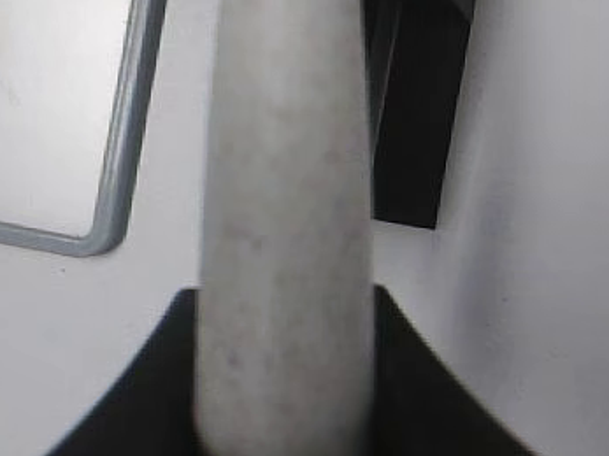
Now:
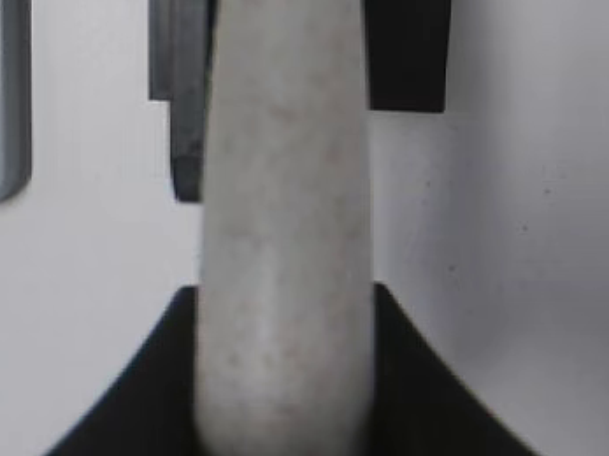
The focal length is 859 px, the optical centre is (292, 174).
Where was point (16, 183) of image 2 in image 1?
[114, 241]
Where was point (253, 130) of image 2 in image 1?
moved
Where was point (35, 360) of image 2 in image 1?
[103, 380]
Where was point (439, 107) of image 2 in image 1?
[432, 224]
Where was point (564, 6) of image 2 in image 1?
[526, 167]
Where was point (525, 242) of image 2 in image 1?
[484, 335]
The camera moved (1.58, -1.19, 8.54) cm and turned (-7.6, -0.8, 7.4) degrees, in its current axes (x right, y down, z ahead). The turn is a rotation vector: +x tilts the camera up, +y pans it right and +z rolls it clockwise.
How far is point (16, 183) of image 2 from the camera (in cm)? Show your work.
Same point in image 1: (114, 241)
Lens distortion: small
Corrected for the turn = (114, 241) rotated by (7.6, 0.8, -7.4) degrees = (130, 149)
Parallax in x = 130 - 16 = 114 px
Pixels from centre = 130 - 292 = -162 px
Depth = (focal length * move right - pixels from centre * move ahead) / parallax = (859 * 1.58 - (-162) * 8.54) / 114 = (1357.22 - (-1383.48)) / 114 = 2740.7 / 114 = 24.0 cm
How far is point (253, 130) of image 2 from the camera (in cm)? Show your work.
Same point in image 1: it moved, so can't triangulate
Estimated depth ≈ 7.9 cm
